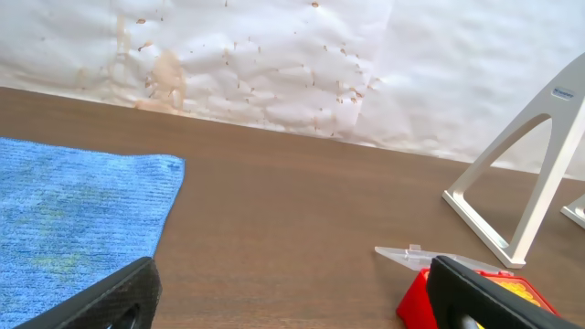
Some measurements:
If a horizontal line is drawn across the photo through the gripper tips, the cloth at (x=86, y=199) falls above it.
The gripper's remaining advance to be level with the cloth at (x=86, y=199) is 19.5 centimeters.
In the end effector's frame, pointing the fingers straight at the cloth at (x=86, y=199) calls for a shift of 23.9 centimeters to the left and 10.9 centimeters down.
